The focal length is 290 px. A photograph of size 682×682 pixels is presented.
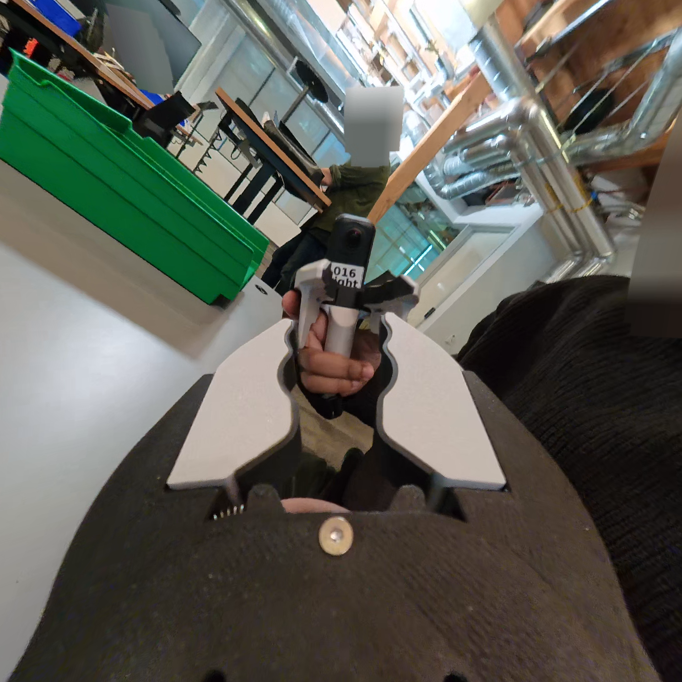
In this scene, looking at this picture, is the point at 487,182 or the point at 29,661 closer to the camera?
the point at 29,661

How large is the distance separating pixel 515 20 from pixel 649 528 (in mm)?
3762

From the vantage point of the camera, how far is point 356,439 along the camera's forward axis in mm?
2094

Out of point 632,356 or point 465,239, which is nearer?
point 632,356

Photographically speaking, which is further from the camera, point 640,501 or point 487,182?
point 487,182

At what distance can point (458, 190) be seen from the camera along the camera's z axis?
367.1 centimetres

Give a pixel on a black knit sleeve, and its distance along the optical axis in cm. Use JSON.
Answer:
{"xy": [590, 406], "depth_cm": 23.3}

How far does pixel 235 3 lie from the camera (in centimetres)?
456.4

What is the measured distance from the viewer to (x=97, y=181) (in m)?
0.323

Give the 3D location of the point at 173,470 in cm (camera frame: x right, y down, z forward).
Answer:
(-3.8, 2.9, 6.4)

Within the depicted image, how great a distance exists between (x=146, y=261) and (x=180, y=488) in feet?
1.298

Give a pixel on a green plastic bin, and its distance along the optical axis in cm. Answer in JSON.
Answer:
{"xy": [111, 177], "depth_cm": 32.2}

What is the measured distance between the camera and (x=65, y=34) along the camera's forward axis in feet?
5.670

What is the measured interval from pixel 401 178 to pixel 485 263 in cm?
124.7

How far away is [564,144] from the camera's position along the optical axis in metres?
2.138

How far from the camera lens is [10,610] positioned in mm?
102

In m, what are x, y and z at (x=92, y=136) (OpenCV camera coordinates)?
(-0.263, -0.217, 0.303)

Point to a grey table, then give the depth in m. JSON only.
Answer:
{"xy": [74, 369], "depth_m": 0.188}

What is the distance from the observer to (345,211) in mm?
1883

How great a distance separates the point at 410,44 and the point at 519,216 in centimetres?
218.3
